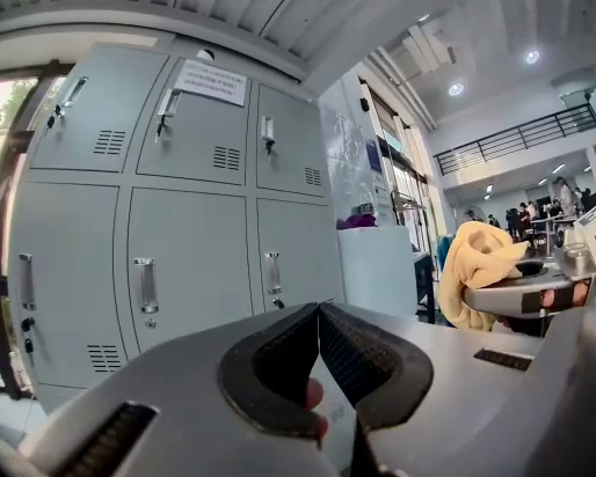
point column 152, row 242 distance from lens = 305 mm
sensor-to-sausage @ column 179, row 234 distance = not visible
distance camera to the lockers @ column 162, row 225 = 320 mm
